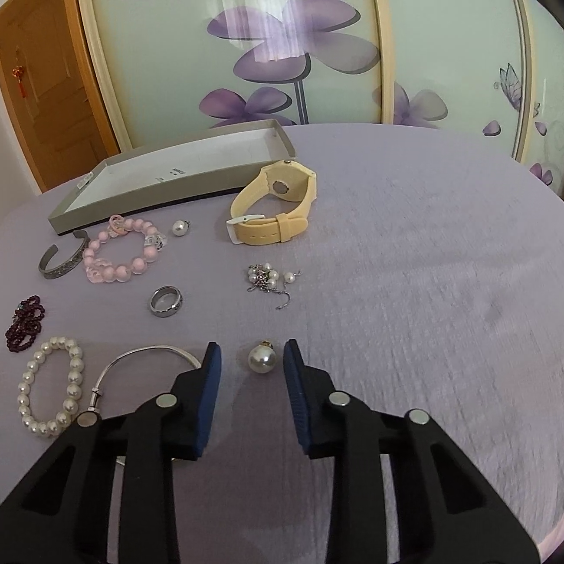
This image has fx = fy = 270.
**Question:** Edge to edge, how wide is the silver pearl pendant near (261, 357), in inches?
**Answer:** 0.6 inches.

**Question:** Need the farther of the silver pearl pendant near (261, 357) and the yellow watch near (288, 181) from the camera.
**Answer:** The yellow watch.

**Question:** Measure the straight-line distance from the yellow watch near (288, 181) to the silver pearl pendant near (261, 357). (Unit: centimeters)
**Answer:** 14.8 centimeters.

